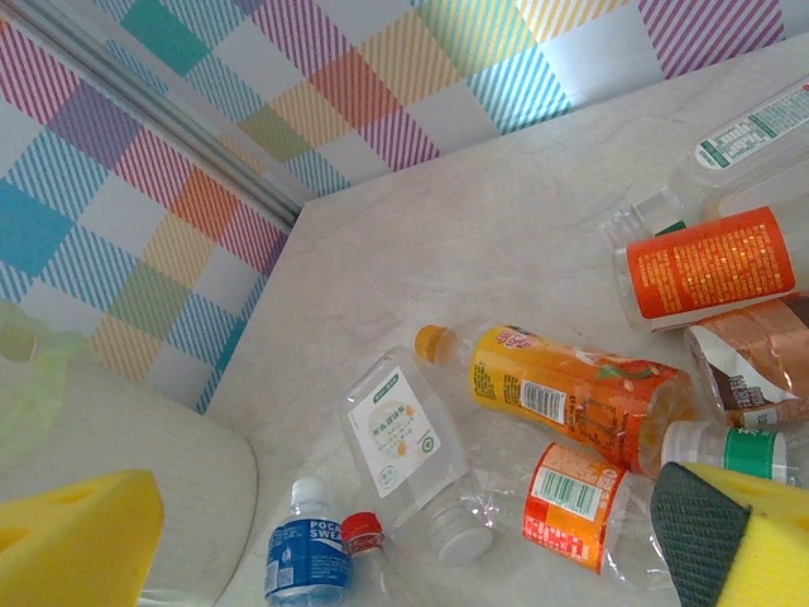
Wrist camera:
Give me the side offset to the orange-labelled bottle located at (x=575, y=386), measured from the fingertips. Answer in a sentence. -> The sideways correction needed to align the end effector with the orange-labelled bottle located at (x=575, y=386) is 9.9 cm to the right.
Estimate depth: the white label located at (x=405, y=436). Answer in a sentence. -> In camera coordinates, the white label located at (x=405, y=436) has a depth of 36.1 cm.
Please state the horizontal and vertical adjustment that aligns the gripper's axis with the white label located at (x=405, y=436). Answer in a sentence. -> The alignment correction needed for the white label located at (x=405, y=436) in the gripper's frame is 0.2 cm to the right and 17.3 cm down.
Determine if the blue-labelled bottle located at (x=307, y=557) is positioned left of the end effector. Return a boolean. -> True
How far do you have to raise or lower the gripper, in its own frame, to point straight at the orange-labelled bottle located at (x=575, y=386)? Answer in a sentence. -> For the arm to point straight at the orange-labelled bottle located at (x=575, y=386), its up/down shift in the gripper frame is 9.5 cm down.
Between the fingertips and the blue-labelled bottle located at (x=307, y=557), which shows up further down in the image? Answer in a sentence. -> In the image, the blue-labelled bottle located at (x=307, y=557) appears further down.
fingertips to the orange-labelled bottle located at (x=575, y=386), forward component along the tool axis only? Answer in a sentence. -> Moving straight along its axis, the tool tip reaches the level of the orange-labelled bottle located at (x=575, y=386) after 16.7 cm.
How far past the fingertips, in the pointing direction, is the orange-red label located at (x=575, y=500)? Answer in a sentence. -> The fingertips would come level with the orange-red label located at (x=575, y=500) after a forward move of 11.4 cm.
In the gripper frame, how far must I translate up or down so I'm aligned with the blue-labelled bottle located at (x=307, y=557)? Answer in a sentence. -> In the tool frame, the up-or-down offset from the tool line to the blue-labelled bottle located at (x=307, y=557) is 24.8 cm down.
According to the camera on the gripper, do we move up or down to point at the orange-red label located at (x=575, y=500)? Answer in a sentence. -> Going by the hand-eye camera, the hand must shift toward the orange-red label located at (x=575, y=500) down.
